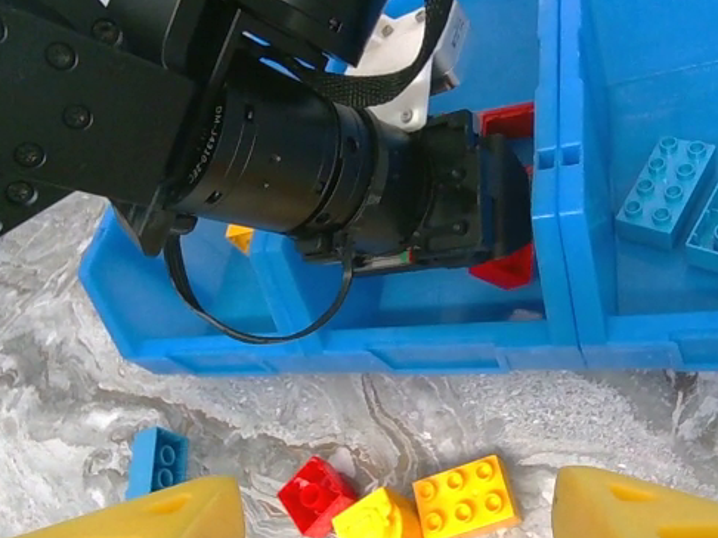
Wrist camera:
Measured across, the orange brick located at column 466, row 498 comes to 3.2 centimeters.
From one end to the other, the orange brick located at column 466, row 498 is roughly 4.8 centimeters.
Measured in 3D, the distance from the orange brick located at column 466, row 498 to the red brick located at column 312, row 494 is 9.2 centimeters.
